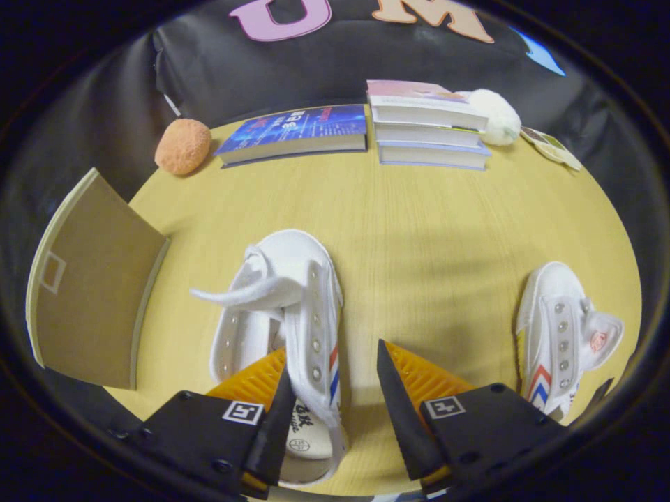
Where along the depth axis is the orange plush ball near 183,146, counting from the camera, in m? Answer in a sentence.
From the lens, the orange plush ball near 183,146 is about 0.342 m away.
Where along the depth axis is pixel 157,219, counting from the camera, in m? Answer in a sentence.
From the lens, pixel 157,219 is about 0.329 m away.
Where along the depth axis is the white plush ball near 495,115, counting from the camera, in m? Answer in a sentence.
From the lens, the white plush ball near 495,115 is about 0.247 m away.
